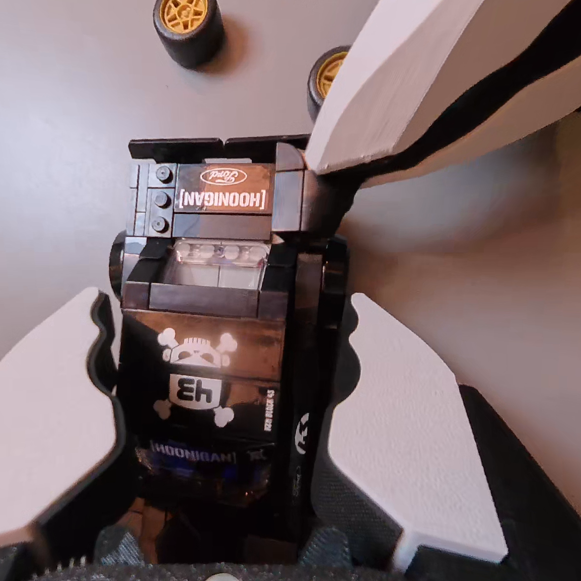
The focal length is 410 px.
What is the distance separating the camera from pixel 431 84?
0.083 metres

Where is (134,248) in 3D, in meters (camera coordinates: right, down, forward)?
(-0.052, -0.013, 0.127)

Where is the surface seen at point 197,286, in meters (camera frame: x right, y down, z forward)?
(-0.027, -0.001, 0.112)

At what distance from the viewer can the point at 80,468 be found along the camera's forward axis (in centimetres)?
6.1

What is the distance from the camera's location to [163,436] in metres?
0.108

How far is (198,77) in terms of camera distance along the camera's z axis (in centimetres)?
16.2

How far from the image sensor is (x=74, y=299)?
0.350 ft

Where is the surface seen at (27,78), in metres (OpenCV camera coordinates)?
(-0.113, -0.089, 0.164)

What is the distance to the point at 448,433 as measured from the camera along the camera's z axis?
81mm

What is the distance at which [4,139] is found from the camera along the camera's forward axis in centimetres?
16.2

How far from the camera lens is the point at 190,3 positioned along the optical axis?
150mm

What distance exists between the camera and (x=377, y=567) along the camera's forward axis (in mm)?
67
